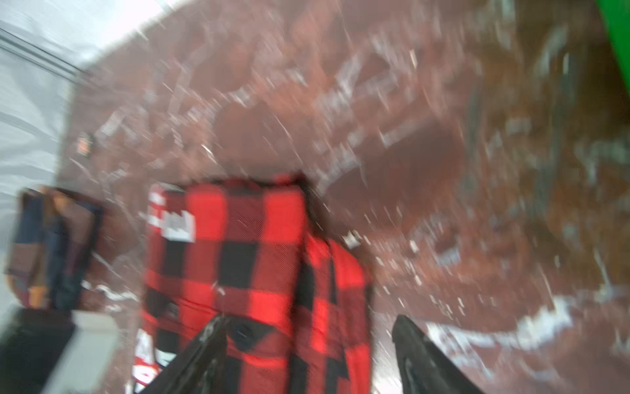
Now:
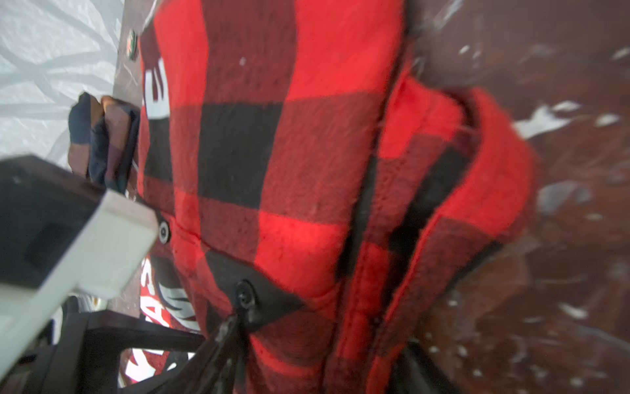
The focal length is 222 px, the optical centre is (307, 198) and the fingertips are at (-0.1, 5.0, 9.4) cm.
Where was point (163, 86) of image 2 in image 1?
[186, 225]
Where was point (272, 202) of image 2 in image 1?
[256, 285]
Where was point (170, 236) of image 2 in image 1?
[180, 312]
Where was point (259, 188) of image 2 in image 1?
[249, 279]
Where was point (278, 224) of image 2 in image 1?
[260, 295]
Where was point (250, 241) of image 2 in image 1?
[245, 305]
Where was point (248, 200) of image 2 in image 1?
[243, 285]
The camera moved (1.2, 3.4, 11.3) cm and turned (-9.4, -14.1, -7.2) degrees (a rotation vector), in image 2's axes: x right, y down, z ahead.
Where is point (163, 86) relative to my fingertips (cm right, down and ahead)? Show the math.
In image 1: (186, 225)
Lens distortion: small, but non-square pixels can throw off triangulation
Depth ≈ 12.6 cm
Right of the camera ≈ -8.1 cm
Down from the camera ≈ -6.0 cm
From the fingertips = (right, down, depth) - fingertips = (-8.1, -6.0, 12.6) - (-0.1, 5.0, 9.4) = (-8.0, -11.0, 3.2) cm
If I closed now, would that point be between the fingertips? no
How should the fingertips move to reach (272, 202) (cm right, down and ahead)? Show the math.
In image 1: (256, 285)
Lens distortion: small, but non-square pixels can throw off triangulation
Depth ≈ 7.8 cm
Right of the camera = (x - centre x) × depth / focal length = (272 - 307) × 7.8 / 222 = -1.2 cm
Down from the camera = (y - centre y) × depth / focal length = (202 - 198) × 7.8 / 222 = 0.1 cm
From the fingertips = (right, down, depth) - fingertips = (-1.2, 0.1, 7.8) - (-0.1, 5.0, 9.4) = (-1.1, -4.9, -1.6) cm
If I closed now, would that point be between the fingertips? no
